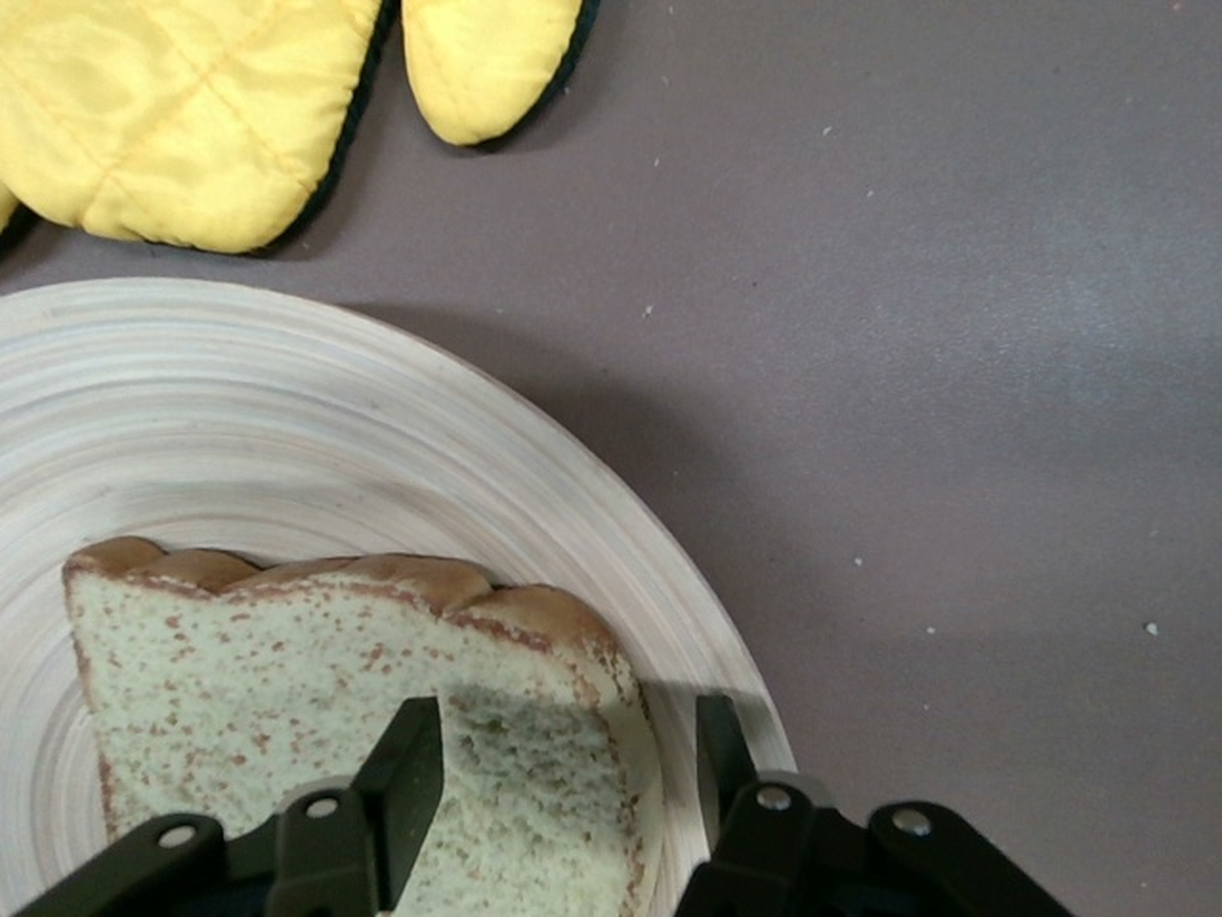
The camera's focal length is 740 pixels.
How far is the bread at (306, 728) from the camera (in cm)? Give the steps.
Real size: about 13.5 cm
Endpoints: (92, 714), (656, 752)
Apparent size = sqrt((656 - 92)^2 + (752 - 714)^2) = 565 px
Depth = focal length * real size / apparent size = 740 * 13.5 / 565 = 17.7 cm
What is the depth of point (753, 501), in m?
0.194
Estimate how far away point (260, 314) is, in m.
0.159
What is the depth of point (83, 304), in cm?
16.2
